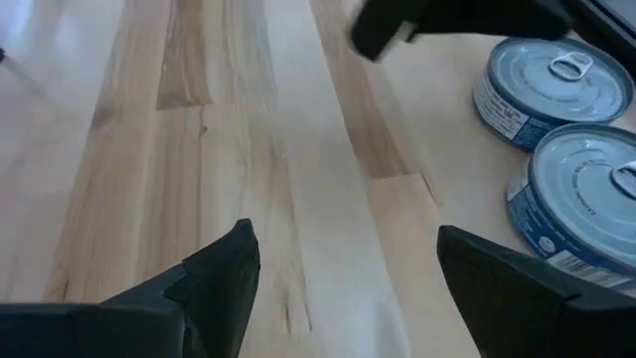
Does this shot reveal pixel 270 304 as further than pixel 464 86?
No

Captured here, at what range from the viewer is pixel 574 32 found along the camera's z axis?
0.950ft

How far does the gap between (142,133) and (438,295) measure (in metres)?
0.209

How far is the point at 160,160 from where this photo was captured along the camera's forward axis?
0.206 meters

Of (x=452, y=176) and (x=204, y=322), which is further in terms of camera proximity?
(x=452, y=176)

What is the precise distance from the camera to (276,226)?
0.596 feet

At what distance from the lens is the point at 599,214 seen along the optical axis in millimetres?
151

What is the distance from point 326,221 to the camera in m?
0.183

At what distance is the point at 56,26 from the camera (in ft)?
0.940

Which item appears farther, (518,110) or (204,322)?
(518,110)

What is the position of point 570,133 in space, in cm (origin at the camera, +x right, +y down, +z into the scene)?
(13.9, -2.6, 17.9)

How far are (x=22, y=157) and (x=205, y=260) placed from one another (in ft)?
0.707

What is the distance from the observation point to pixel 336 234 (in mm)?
179

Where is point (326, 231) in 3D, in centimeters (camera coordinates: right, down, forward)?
(0.2, 2.8, 18.0)

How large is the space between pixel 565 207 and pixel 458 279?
0.330 ft

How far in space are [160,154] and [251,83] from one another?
0.086 metres

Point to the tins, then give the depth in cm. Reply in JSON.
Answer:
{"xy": [552, 90], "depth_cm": 19.7}

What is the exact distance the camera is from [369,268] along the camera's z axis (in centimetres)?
16.9
